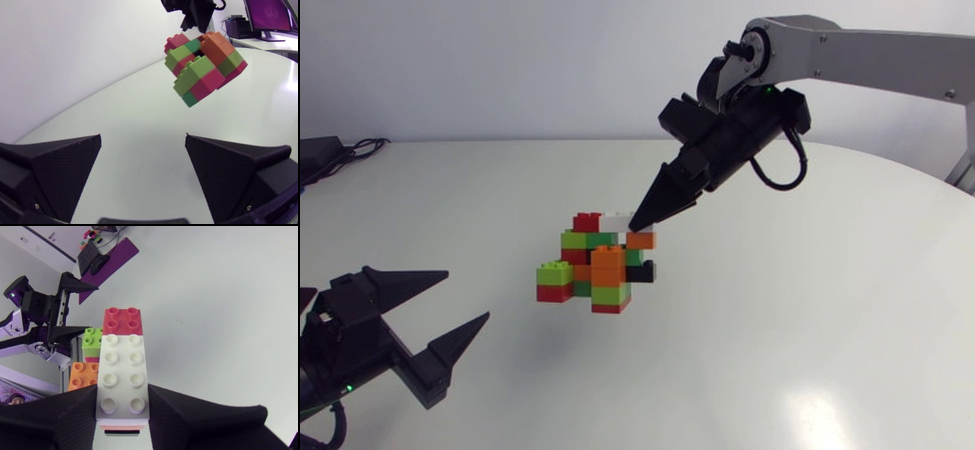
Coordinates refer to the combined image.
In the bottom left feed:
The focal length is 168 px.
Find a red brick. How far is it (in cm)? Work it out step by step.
Location: (122, 321)
Endpoints: (103, 321), (141, 321)
Apparent span = 141 - 103 = 38 px
Real span: about 3.1 cm
Distance = focal length * real span / apparent span = 168 * 3.1 / 38 = 13.7 cm
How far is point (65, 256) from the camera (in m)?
2.310
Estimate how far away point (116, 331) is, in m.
0.129
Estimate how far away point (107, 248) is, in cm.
82.7
